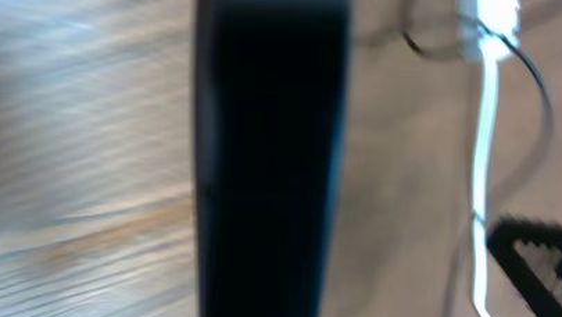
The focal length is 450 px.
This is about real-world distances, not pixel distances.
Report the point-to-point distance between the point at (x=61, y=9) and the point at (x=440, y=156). ~380mm
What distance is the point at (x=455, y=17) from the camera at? ~461mm
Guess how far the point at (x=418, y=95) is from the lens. ~443mm
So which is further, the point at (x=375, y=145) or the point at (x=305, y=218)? The point at (x=375, y=145)
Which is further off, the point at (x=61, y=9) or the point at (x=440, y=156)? The point at (x=440, y=156)
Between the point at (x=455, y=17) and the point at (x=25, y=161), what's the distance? ~405mm
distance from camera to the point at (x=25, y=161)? ~235mm
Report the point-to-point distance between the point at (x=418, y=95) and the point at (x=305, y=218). ~421mm
